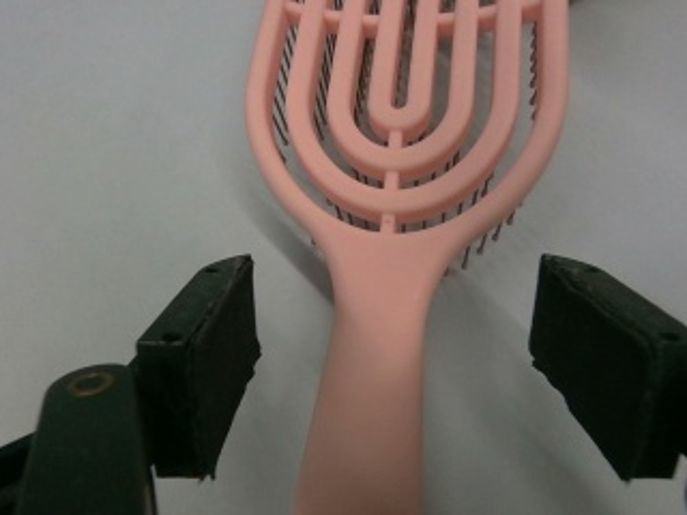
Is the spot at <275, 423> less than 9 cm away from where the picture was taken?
no
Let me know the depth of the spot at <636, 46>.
15.1 cm
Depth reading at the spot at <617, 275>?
12.4 cm
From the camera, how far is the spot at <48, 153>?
14.4 cm
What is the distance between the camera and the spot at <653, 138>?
13.8 cm
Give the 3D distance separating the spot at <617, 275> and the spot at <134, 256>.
13.3 cm
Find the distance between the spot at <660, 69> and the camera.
14.7 cm
